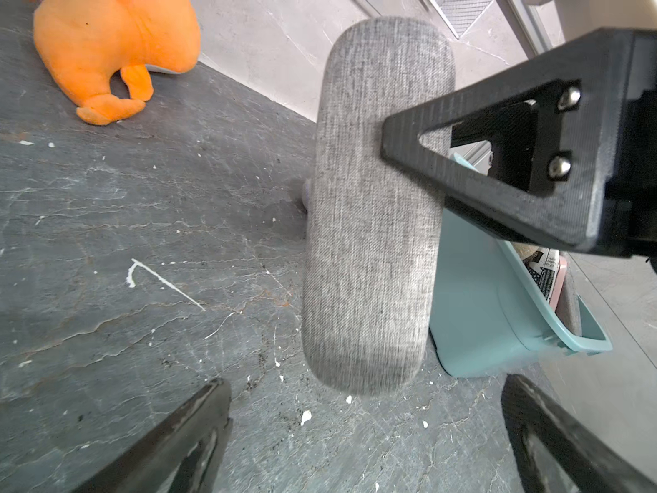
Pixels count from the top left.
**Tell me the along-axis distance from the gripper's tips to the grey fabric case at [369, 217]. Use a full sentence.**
The forward offset of the grey fabric case from the gripper's fingertips along the gripper's pointing direction is 47 millimetres.

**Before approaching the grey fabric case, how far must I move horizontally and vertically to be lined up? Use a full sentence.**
Pointing the fingers straight at the grey fabric case calls for a shift of 0 millimetres to the right and 43 millimetres up.

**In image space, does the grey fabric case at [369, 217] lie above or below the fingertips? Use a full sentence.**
In the photo, the grey fabric case at [369, 217] is above the fingertips.

